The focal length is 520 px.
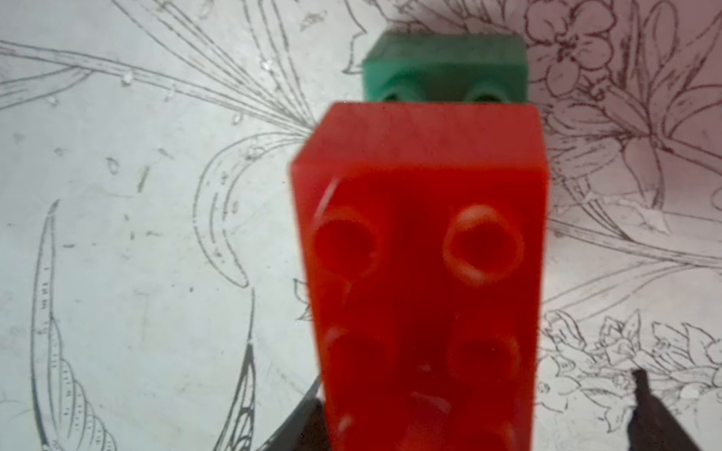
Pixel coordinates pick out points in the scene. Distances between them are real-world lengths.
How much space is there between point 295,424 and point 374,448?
1.6cm

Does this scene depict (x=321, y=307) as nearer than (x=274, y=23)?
Yes

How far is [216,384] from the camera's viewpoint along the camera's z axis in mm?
182

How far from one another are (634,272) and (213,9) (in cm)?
11.8

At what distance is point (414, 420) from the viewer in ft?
0.280

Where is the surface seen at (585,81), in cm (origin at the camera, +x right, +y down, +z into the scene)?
(5.0, -3.0, 10.6)

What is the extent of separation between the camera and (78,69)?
134mm

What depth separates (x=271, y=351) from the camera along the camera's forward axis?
0.170 m

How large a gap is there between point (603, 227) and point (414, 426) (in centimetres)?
7.0

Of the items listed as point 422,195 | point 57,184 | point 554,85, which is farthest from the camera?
point 57,184

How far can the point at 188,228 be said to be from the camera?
0.498 ft

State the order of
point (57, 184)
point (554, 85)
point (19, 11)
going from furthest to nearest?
point (57, 184) > point (19, 11) > point (554, 85)

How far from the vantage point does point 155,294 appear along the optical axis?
167 mm

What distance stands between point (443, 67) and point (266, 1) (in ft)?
0.143

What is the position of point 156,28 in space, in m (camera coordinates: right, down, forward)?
(-0.044, -0.042, 0.123)

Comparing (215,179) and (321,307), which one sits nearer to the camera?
(321,307)

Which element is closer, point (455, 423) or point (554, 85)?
point (455, 423)

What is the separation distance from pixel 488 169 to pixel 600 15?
59mm

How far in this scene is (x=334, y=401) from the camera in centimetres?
8.4

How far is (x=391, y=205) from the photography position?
6.8 cm

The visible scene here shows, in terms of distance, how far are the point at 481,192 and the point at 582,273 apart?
0.269 ft

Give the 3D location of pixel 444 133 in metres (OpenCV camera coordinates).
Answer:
(0.012, -0.012, 0.070)

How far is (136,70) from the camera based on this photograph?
13.0 cm
